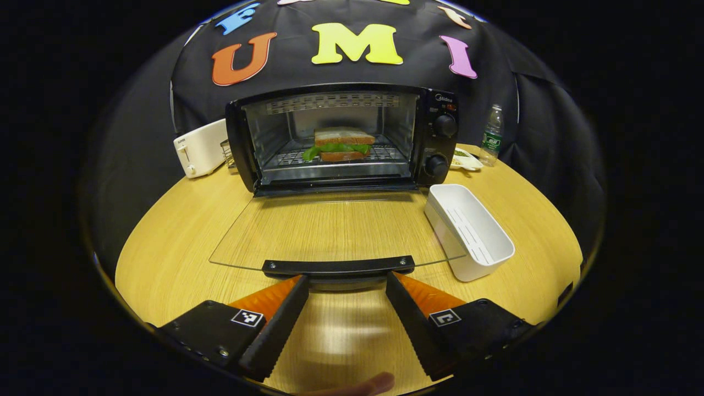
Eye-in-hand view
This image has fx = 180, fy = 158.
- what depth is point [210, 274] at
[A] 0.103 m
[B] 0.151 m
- B
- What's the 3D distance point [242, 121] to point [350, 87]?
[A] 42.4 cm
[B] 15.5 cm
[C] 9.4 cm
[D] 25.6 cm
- B
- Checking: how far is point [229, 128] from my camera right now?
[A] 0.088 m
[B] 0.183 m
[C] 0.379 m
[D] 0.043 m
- B
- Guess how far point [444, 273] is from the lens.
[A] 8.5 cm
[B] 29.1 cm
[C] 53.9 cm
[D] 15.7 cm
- D
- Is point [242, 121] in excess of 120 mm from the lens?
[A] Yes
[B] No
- A
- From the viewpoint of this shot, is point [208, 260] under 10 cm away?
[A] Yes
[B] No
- B
